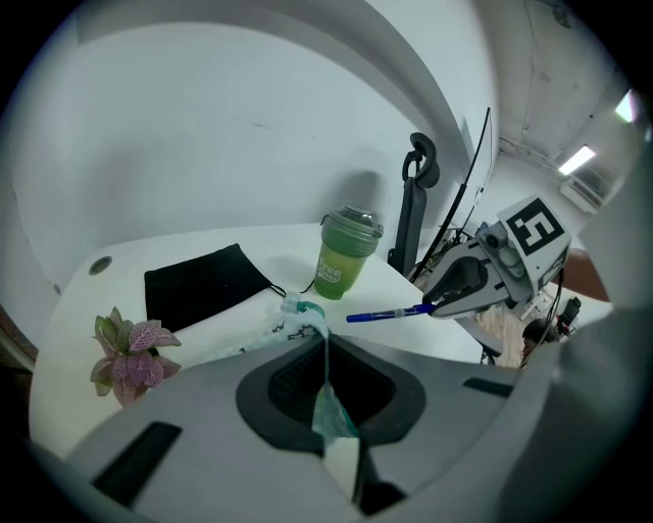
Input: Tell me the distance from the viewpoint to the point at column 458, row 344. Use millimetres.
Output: Around 230 millimetres
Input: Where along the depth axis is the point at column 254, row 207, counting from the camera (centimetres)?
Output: Around 45.2 centimetres
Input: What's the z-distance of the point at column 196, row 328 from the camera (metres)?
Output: Around 0.157 metres
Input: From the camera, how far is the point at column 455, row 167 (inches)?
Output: Around 47.3 inches
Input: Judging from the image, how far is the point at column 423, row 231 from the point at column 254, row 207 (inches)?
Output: Around 69.1 inches
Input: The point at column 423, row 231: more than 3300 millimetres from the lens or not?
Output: No
